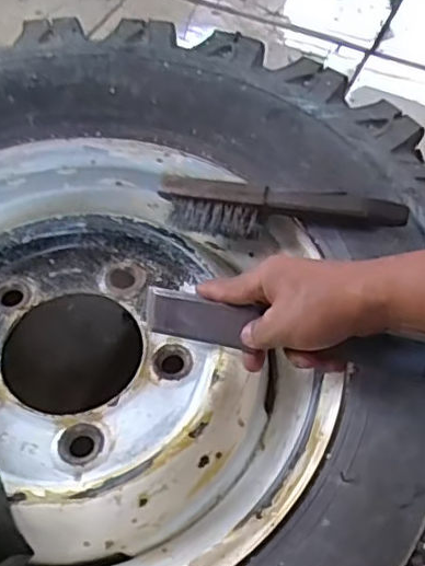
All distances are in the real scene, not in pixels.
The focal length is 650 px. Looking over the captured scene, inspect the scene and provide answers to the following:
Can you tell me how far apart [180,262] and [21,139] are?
0.204 metres

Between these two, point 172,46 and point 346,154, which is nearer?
point 346,154

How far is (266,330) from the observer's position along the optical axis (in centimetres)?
43.8

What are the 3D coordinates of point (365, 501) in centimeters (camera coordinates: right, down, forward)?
(10.2, 14.7, 41.6)

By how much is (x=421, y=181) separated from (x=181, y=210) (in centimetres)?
21.9

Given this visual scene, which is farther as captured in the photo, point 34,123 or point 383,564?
point 34,123

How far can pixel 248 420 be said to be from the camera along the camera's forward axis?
0.513 meters

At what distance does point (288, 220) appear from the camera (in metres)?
0.580

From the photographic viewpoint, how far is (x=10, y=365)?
706 mm

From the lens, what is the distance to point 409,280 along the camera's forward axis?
0.378 metres

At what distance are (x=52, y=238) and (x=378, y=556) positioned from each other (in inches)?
15.31

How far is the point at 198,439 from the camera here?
48.2 cm

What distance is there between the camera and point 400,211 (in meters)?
0.516

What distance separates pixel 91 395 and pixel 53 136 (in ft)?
0.892

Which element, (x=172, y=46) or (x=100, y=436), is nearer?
(x=100, y=436)

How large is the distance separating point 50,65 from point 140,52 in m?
0.088

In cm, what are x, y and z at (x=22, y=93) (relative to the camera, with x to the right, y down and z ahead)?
(-17.8, -17.8, 65.1)

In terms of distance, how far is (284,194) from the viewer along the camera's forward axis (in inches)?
21.98

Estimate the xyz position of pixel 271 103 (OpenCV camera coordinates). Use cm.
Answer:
(5.7, -16.9, 62.7)

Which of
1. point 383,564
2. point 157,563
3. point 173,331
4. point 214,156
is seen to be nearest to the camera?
point 383,564

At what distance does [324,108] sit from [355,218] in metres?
0.138

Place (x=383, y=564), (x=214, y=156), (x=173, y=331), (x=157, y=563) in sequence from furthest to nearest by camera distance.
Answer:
(x=214, y=156) → (x=173, y=331) → (x=157, y=563) → (x=383, y=564)

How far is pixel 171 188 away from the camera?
1.994ft
